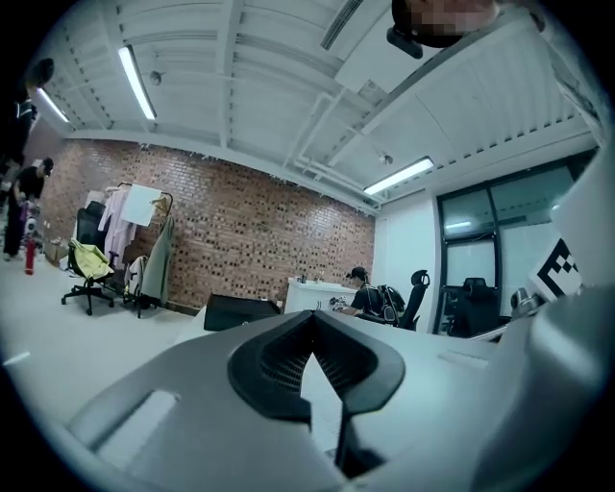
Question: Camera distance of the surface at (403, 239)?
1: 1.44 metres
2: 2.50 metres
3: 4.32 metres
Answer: 2

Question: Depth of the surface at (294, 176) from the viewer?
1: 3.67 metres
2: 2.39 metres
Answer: 2

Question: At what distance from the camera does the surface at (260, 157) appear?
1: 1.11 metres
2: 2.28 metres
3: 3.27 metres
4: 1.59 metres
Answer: 2

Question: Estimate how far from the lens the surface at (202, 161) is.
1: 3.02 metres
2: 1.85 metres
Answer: 2

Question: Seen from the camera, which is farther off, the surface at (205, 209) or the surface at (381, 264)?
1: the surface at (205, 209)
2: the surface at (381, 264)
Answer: 2

